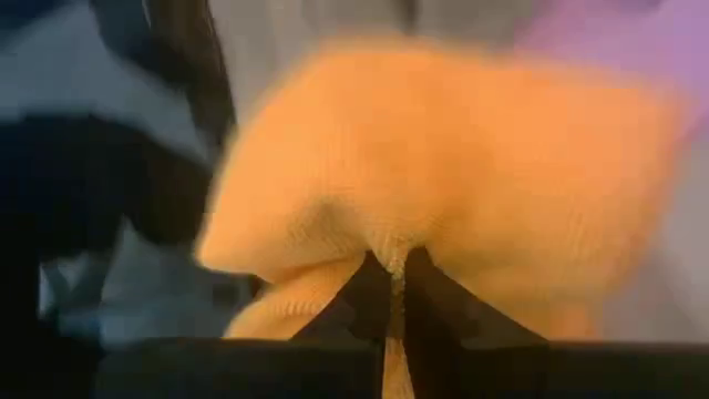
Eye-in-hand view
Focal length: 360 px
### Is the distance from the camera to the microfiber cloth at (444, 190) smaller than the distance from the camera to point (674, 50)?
Yep.

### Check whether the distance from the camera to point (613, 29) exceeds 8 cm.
Yep.

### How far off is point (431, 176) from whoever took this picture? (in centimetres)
11.4

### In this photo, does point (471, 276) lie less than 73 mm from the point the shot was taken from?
Nope.

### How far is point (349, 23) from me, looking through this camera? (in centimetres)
18.3

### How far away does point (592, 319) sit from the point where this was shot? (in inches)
4.9

